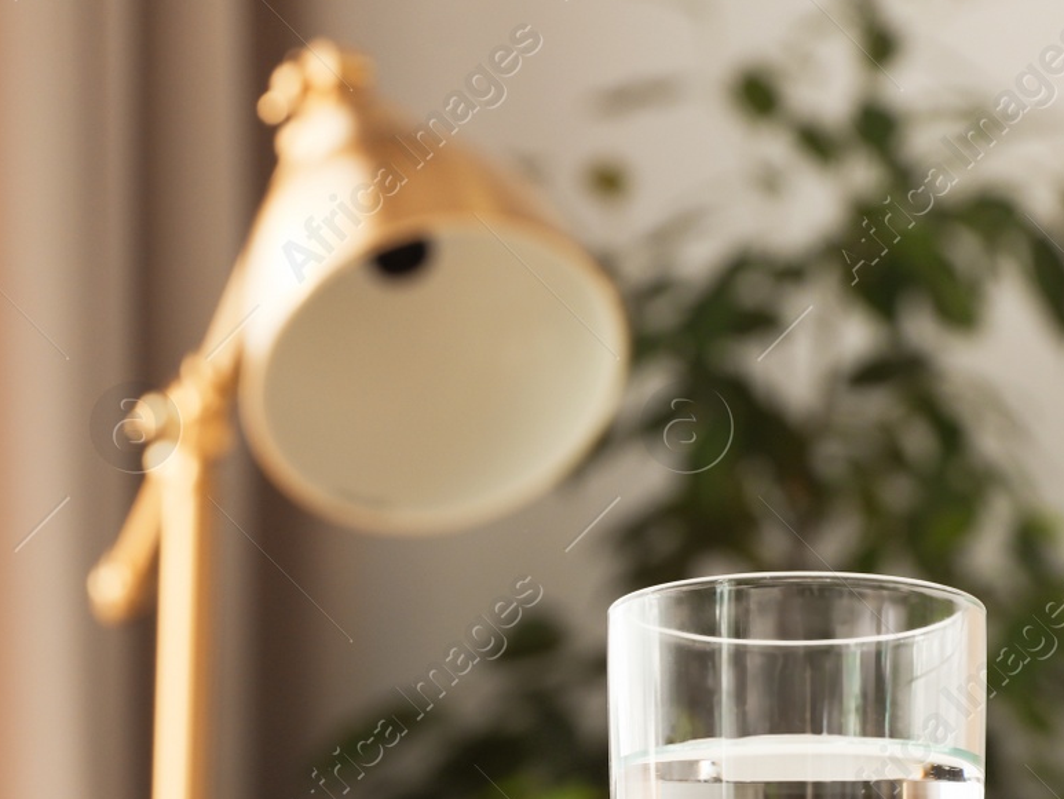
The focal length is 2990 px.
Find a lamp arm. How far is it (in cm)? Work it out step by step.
Location: (161, 441)
Endpoints: (103, 621), (245, 255)
Span in pixels = sqrt((245 - 103)**2 + (621 - 255)**2) = 393 px
True span ~ 14.6 cm
Distance = focal length * true span / span in pixels = 2990 * 14.6 / 393 = 111.1 cm
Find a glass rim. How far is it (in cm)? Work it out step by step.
Location: (807, 575)
Endpoints: (613, 610), (983, 606)
Span in pixels = sqrt((983 - 613)**2 + (610 - 606)**2) = 370 px
True span ~ 7.4 cm
Distance = focal length * true span / span in pixels = 2990 * 7.4 / 370 = 59.8 cm
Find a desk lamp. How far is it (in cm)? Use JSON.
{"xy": [362, 430], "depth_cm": 108.1}
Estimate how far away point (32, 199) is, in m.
1.478
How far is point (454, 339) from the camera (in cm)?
109.6
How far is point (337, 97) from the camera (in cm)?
108.0
